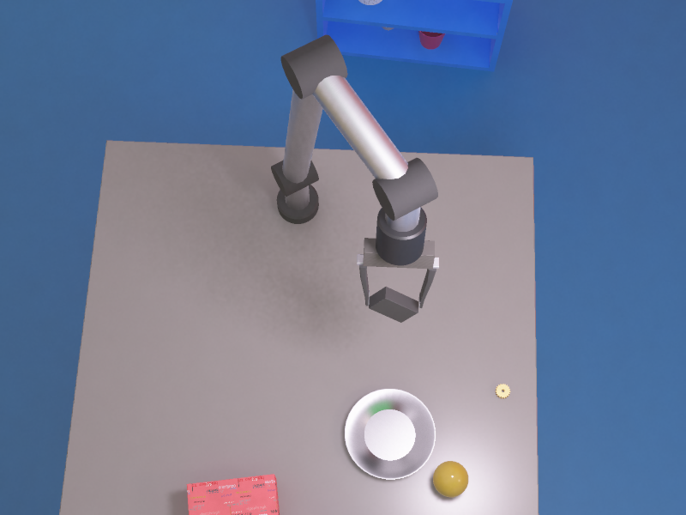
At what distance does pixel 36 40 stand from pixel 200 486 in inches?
68.36

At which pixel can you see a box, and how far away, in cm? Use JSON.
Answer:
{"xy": [394, 305], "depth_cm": 179.2}

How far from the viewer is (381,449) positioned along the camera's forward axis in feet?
6.86

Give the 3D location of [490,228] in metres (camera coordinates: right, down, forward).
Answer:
(0.303, -0.059, 2.245)

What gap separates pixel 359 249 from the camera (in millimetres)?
2230

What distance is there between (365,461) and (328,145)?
4.128 feet

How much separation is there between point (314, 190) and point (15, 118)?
129.2cm

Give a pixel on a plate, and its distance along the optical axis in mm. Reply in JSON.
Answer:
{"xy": [389, 433], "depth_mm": 2102}

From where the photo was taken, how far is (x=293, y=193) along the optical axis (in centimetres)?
213.8

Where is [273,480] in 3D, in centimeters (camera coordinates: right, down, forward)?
(-12.7, 40.9, 201.3)

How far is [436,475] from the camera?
2.03 m

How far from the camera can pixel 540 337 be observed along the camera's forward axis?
2927 millimetres

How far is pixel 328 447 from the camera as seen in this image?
2.10 metres

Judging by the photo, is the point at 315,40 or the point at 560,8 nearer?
the point at 315,40

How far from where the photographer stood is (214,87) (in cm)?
317.5

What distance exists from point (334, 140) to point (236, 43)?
1.406 ft

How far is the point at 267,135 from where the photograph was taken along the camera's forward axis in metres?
3.12

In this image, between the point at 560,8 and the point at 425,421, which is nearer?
the point at 425,421

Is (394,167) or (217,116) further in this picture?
(217,116)
